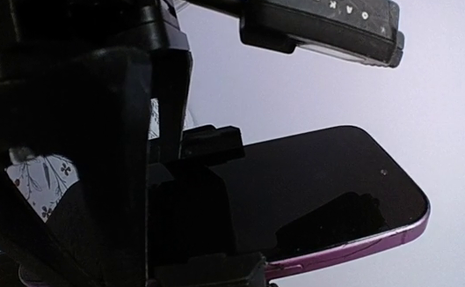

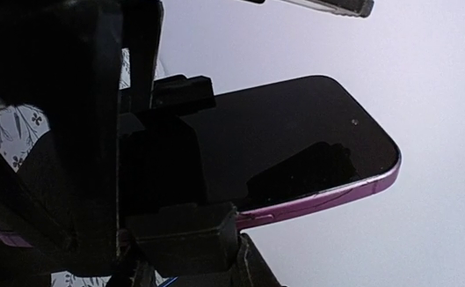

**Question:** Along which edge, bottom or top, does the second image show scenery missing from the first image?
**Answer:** Bottom

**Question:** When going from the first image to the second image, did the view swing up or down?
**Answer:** Down

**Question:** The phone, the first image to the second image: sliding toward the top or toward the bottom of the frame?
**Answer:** Toward the top

